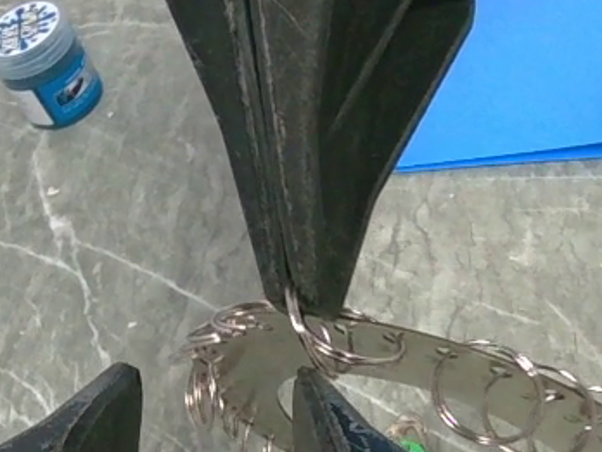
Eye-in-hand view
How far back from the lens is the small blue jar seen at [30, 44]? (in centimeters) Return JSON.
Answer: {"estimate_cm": 51.8}
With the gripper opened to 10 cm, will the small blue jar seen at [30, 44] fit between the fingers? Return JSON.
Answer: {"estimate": true}
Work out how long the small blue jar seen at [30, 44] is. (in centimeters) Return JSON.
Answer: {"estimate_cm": 9.1}
